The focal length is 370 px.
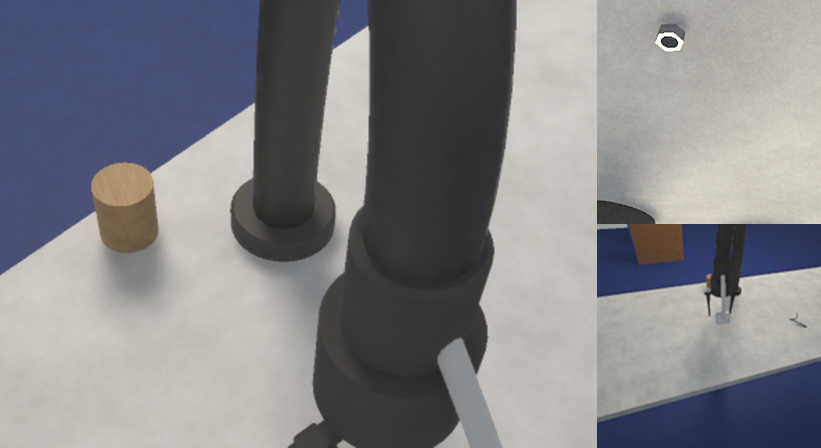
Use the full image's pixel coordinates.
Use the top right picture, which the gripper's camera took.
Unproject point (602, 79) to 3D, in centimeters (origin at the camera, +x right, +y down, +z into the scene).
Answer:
(-4.8, -1.5, 17.0)

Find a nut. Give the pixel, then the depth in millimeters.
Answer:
[670, 41], 143 millimeters

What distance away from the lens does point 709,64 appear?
15.5 cm

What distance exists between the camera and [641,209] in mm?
313

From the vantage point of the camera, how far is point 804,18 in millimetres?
129

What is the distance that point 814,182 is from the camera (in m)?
0.245

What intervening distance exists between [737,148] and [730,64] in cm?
7.4

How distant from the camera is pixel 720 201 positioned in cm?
28.6

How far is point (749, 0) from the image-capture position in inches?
4.90

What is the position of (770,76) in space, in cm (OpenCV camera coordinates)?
(2.7, -1.5, 15.8)

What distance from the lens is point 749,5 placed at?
126 mm

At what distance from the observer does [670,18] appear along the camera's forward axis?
135 mm
